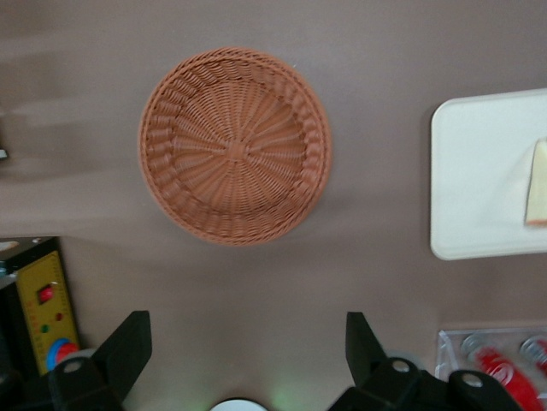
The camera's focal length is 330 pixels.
[request] Can you estimate how far pixel (411, 48) is from the basket at (235, 145)?
A. 20 centimetres
B. 31 centimetres
[reply] B. 31 centimetres
[request] Can you estimate how far pixel (367, 32) is from pixel (387, 178)?
A. 23 centimetres
B. 7 centimetres
C. 12 centimetres
D. 43 centimetres
[reply] A. 23 centimetres
[request] Can you estimate how far pixel (320, 32) is from pixel (120, 241)?
A. 24 centimetres
B. 49 centimetres
C. 34 centimetres
[reply] B. 49 centimetres
[request] Can you estimate how far pixel (468, 69) is from pixel (94, 38)?
A. 27 centimetres
B. 59 centimetres
C. 18 centimetres
D. 40 centimetres
[reply] B. 59 centimetres
[request] What's the distance from my viewpoint to pixel (387, 178)?
A. 56 centimetres
B. 95 centimetres
[reply] A. 56 centimetres
[request] Is the separation between pixel (94, 38) and the camera under 100 centimetres?
A. No
B. Yes
[reply] B. Yes
[request] For my depth test, please say which of pixel (120, 241) and pixel (320, 32) is the farther object.
A. pixel (120, 241)
B. pixel (320, 32)
[reply] A. pixel (120, 241)
[request] I want to know how far the basket at (235, 145) is from the camera.
A. 30 centimetres
B. 98 centimetres
C. 54 centimetres
D. 16 centimetres
[reply] C. 54 centimetres
